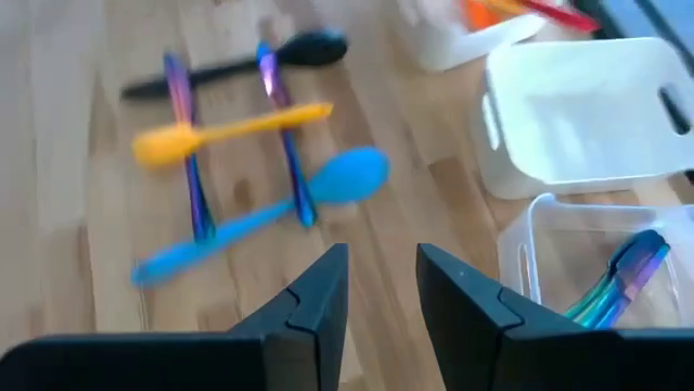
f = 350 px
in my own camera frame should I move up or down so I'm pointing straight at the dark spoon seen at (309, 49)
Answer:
up
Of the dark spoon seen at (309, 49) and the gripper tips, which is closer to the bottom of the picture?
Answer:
the gripper tips
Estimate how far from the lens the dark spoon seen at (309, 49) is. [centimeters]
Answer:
41.5
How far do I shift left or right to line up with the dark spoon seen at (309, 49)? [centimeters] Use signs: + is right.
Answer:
-6.4
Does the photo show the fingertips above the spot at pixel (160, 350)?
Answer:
yes
